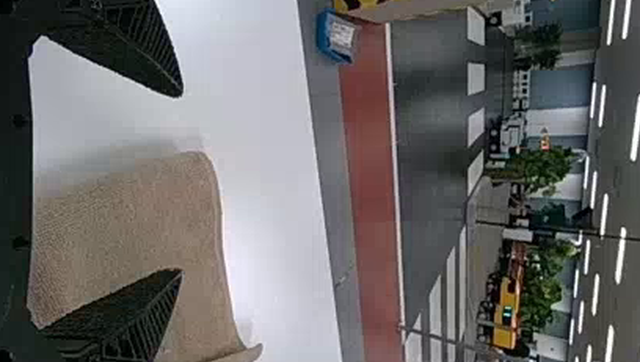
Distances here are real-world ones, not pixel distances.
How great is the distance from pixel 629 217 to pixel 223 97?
8310 millimetres

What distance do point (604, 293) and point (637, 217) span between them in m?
2.399

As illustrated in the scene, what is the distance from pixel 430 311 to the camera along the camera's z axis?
436.3 centimetres

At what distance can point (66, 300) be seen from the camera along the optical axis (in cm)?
23.6

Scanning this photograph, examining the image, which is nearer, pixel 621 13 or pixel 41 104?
pixel 41 104

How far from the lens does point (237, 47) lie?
0.381 meters

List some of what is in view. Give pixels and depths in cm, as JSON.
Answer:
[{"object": "towel", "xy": [141, 221], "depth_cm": 27.9}]

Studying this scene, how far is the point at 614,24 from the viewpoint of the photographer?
821.5 cm

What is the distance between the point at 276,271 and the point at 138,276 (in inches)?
8.03

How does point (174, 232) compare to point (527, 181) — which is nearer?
point (174, 232)

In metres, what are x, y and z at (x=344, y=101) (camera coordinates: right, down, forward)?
(0.167, -0.548, 2.335)

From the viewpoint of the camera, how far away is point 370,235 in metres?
2.827

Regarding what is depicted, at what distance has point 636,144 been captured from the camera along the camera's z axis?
6.301 meters

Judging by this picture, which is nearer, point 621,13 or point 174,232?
point 174,232

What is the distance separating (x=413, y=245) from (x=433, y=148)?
1.262 m

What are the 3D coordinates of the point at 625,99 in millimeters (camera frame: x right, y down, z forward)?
(6447, -1724, 7169)

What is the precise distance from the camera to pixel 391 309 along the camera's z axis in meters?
3.247

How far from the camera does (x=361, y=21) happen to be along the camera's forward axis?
8.092 feet
